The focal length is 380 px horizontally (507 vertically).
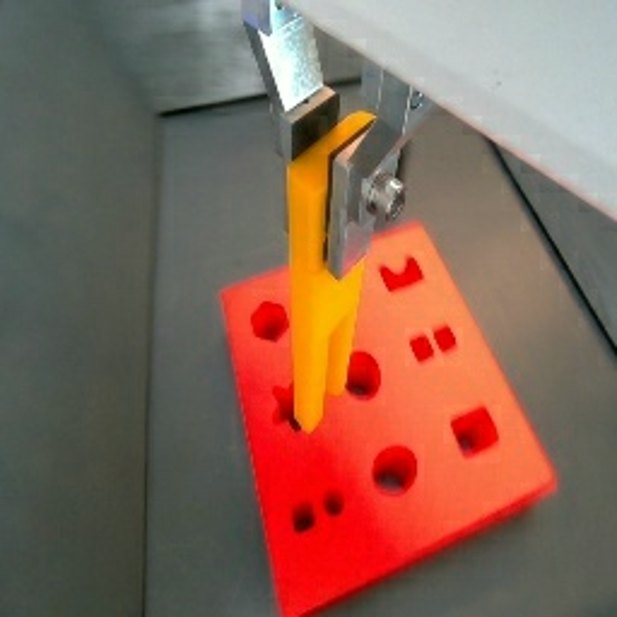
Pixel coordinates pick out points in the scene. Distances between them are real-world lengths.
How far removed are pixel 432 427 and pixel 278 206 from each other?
0.301 metres

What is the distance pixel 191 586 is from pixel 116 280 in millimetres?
246

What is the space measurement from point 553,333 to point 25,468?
0.508m

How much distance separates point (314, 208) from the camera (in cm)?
12.7

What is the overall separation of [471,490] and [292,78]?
0.276 m

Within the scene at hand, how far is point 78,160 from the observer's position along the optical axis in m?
0.432

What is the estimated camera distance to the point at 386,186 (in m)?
0.108

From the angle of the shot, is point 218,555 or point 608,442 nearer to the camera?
point 218,555

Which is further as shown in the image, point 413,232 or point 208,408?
point 413,232

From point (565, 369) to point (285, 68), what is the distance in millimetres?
414

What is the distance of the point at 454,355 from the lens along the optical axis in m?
0.348

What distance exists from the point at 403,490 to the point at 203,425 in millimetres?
195

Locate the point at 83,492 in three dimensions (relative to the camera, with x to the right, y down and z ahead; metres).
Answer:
(-0.175, 0.110, 0.301)

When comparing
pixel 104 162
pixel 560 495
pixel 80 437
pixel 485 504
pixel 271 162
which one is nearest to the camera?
pixel 485 504

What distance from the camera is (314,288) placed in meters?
0.154

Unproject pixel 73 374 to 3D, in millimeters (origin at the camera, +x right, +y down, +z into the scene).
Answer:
(-202, 42, 332)

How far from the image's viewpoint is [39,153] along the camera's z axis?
0.396 m

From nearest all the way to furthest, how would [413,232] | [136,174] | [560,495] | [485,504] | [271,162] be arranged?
[485,504]
[560,495]
[413,232]
[136,174]
[271,162]

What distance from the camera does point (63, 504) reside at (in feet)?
0.942

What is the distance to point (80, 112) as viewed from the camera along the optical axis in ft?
1.527

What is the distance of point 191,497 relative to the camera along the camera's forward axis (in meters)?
0.345

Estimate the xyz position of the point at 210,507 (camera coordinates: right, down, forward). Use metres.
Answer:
(-0.082, 0.133, 0.340)

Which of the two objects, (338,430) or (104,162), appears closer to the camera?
(338,430)
